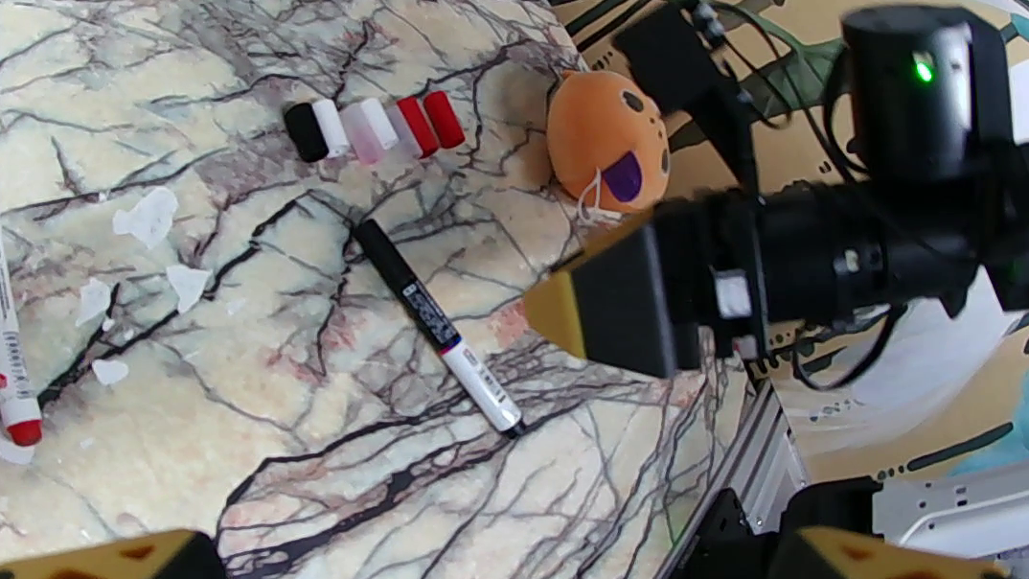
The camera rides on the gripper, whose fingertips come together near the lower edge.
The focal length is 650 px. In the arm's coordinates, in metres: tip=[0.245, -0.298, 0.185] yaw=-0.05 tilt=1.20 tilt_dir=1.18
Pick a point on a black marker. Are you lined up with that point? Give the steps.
Black marker: at (383, 254)
Where the gripper would land if it went straight down: (169, 576)
Offset right in the picture ≈ 0.080 m
Offset up in the picture ≈ 0.177 m
Picture right, in the arm's axes = (cos(yaw), sin(yaw)) = (cos(-0.05), sin(-0.05)) = (0.999, -0.050)
Picture up, in the arm's axes = (-sin(yaw), cos(yaw)) = (0.050, 0.999)
Move = offset right * picture right + offset up * picture up = 0.080 * (0.999, -0.050) + 0.177 * (0.050, 0.999) = (0.089, 0.173) m
Goal = tip + move = (0.245, -0.298) + (0.089, 0.173) = (0.334, -0.125) m
Distance to move = sqrt(0.089^2 + 0.173^2) = 0.195 m
Lined up (within 0.02 m)? 0.195 >= 0.02, so no
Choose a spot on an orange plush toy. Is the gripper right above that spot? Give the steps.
Orange plush toy: at (608, 149)
Where the gripper would land if it went straight down: (169, 576)
Offset right in the picture ≈ 0.221 m
Offset up in the picture ≈ 0.303 m
Picture right, in the arm's axes = (cos(yaw), sin(yaw)) = (cos(-0.05), sin(-0.05)) = (0.999, -0.050)
Picture up, in the arm's axes = (-sin(yaw), cos(yaw)) = (0.050, 0.999)
Move = offset right * picture right + offset up * picture up = 0.221 * (0.999, -0.050) + 0.303 * (0.050, 0.999) = (0.236, 0.292) m
Goal = tip + move = (0.245, -0.298) + (0.236, 0.292) = (0.481, -0.006) m
Distance to move = sqrt(0.236^2 + 0.292^2) = 0.375 m
Lined up (within 0.02 m)? 0.375 >= 0.02, so no
